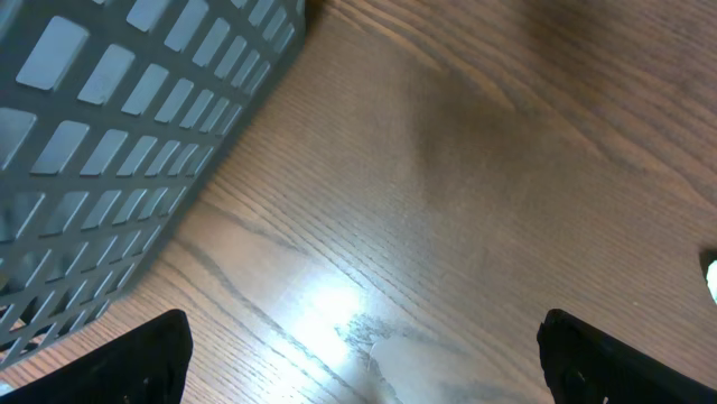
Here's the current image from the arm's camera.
1. Left/right offset of the grey plastic lattice basket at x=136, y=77 with respect to the end effector? In inches, please.
3.9 inches to the left
2. Project the fingertip-to-grey plastic lattice basket vector onto the approach axis: how long is it? In inches, please.
Around 3.8 inches
